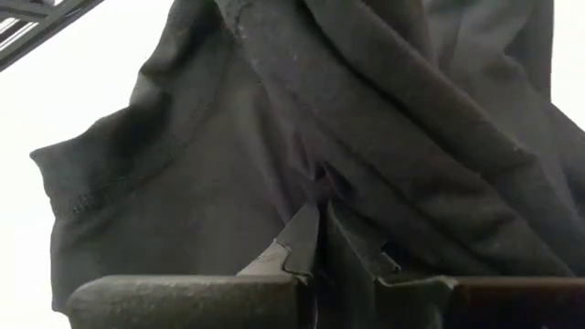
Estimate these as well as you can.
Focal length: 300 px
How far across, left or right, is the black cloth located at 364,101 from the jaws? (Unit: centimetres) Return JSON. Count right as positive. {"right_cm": 1.2}
